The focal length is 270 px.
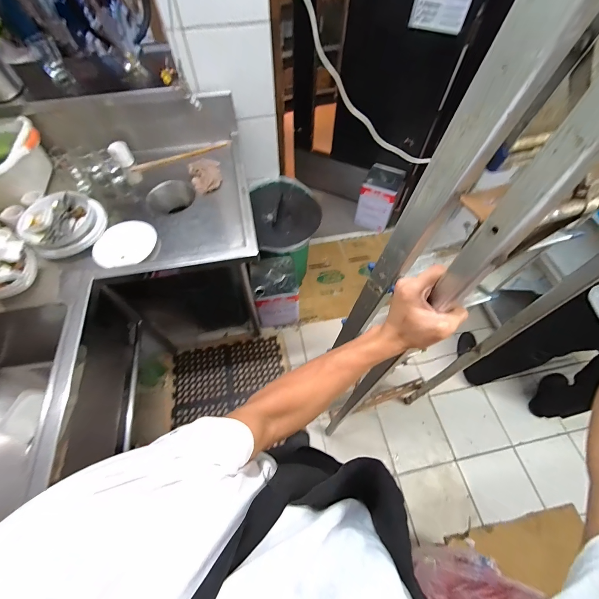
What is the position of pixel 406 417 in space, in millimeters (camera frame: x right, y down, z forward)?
(557, 616, 1416)

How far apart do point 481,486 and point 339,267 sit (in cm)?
136.3

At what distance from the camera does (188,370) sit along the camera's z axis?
1.506 m

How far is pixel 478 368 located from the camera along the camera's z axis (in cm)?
141.2

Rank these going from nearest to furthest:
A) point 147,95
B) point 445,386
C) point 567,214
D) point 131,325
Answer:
point 567,214 < point 147,95 < point 131,325 < point 445,386

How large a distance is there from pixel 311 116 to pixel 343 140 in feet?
0.895

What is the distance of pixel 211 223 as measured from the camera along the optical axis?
0.968 metres

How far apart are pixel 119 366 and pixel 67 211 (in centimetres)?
57.5

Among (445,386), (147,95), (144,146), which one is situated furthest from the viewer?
(445,386)

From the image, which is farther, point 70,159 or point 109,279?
point 70,159

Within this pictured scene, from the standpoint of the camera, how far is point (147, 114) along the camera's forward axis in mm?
1063

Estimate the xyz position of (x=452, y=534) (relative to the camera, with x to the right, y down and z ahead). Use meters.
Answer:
(0.659, 1.013, 1.171)

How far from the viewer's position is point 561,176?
0.185 metres

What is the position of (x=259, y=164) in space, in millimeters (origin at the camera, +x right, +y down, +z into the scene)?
(-210, -712, 1437)

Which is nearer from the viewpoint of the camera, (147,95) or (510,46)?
(510,46)

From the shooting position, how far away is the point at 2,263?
2.500 ft

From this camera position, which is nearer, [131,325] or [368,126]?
[368,126]

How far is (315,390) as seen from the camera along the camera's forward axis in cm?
37.7

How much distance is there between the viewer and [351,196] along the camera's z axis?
2.172 m

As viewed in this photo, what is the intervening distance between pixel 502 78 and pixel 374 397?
1.190 m

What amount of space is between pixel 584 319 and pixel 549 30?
3.786 feet

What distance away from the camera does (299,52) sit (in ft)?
5.318

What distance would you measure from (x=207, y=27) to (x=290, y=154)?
3.748 ft
